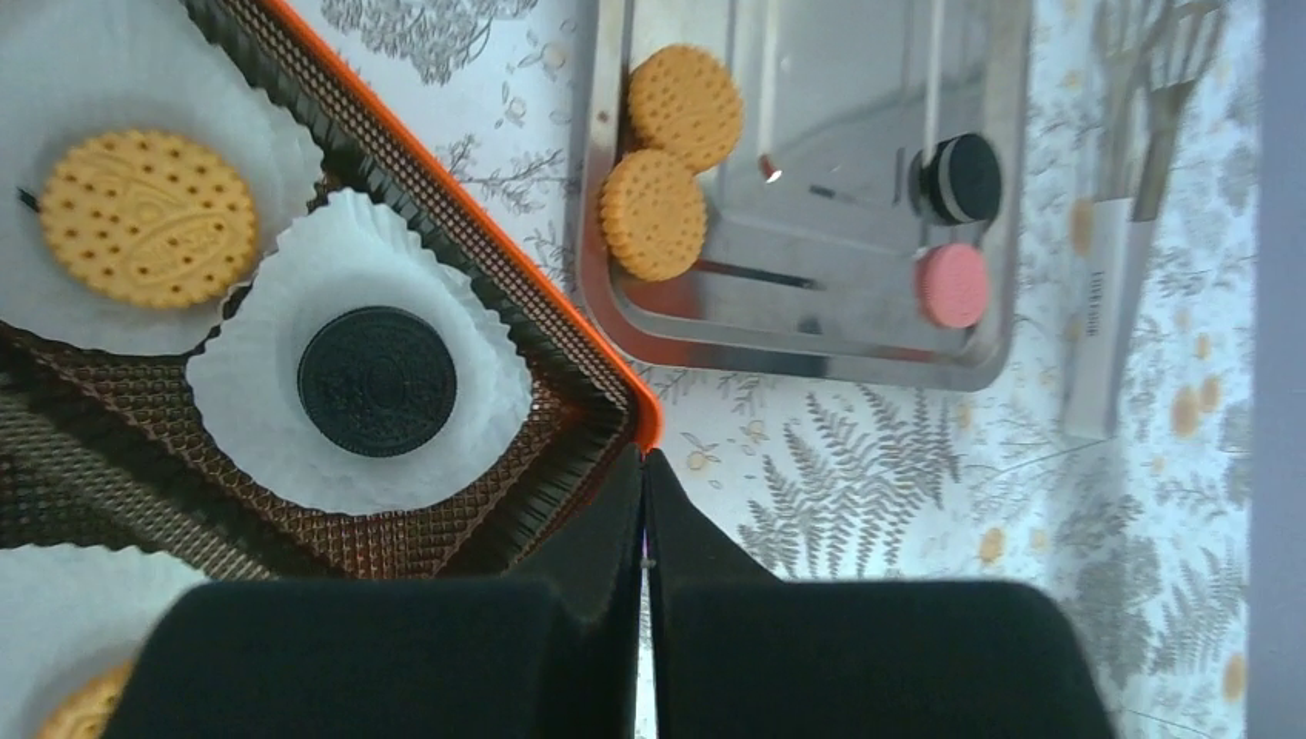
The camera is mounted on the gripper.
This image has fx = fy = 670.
The span of the black cookie at pixel (378, 381) from edge to edge is 0.05m.
In this photo, of the orange cookie at pixel (683, 100) and the black cookie at pixel (378, 381), the one closer to the camera is the black cookie.
The orange cookie at pixel (683, 100) measures 0.05m across.
Checking the tray at pixel (790, 304) against the tan-orange cookie at pixel (147, 203), the one with less depth is the tan-orange cookie.
